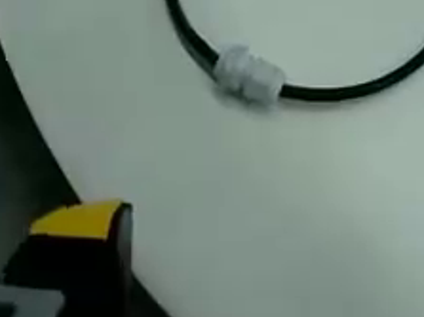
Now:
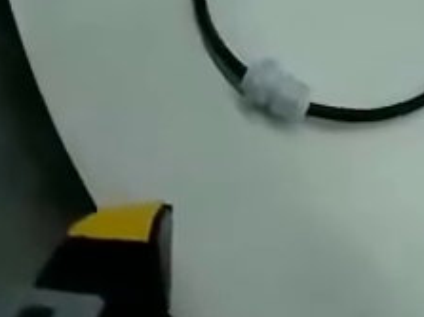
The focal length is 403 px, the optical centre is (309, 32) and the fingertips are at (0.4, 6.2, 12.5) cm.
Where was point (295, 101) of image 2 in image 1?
[268, 84]
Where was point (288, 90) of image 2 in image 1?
[260, 74]
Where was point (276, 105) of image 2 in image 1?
[249, 89]
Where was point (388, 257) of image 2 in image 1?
[373, 236]
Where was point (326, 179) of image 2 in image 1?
[303, 160]
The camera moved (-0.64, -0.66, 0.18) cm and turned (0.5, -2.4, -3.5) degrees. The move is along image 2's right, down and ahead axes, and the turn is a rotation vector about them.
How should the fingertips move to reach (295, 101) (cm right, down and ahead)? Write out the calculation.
Match in image 1: (268, 84)
Lens distortion: small
Without the rotation = (268, 84) rotated by (-0.5, 2.4, 3.5) degrees = (282, 85)
Disparity in y = 85 − 101 = -16 px
Pixels from centre = 85 − 32 = 53 px
Depth = (focal length × move down − pixels from centre × move ahead) ÷ disparity = (403 × (-0.66) − 53 × 0.18) ÷ (-16) = (-265.98 − 9.54) ÷ (-16) = -275.52 ÷ (-16) = 17.2 cm
Right of the camera = (x − centre x) × depth ÷ focal length = (295 − 309) × 17.2 ÷ 403 = -0.6 cm
Down from the camera = (y − centre y) × depth ÷ focal length = (101 − 32) × 17.2 ÷ 403 = 2.9 cm
From the fingertips = (right, down, depth) − fingertips = (-0.6, 2.9, 17.2) − (0.4, 6.2, 12.5) = (-1.0, -3.3, 4.7) cm
Would the fingertips close on that exact spot? no
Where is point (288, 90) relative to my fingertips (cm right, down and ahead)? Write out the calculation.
Match in image 1: (260, 74)
Lens distortion: small
Without the rotation = (260, 74) rotated by (-0.5, 2.4, 3.5) degrees = (274, 75)
Disparity in y = 75 − 90 = -15 px
Pixels from centre = 75 − 32 = 43 px
Depth = (focal length × move down − pixels from centre × move ahead) ÷ disparity = (403 × (-0.66) − 43 × 0.18) ÷ (-15) = (-265.98 − 7.74) ÷ (-15) = -273.72 ÷ (-15) = 18.2 cm
Right of the camera = (x − centre x) × depth ÷ focal length = (288 − 309) × 18.2 ÷ 403 = -0.9 cm
Down from the camera = (y − centre y) × depth ÷ focal length = (90 − 32) × 18.2 ÷ 403 = 2.6 cm
From the fingertips = (right, down, depth) − fingertips = (-0.9, 2.6, 18.2) − (0.4, 6.2, 12.5) = (-1.3, -3.6, 5.7) cm
Would the fingertips close on that exact spot? no
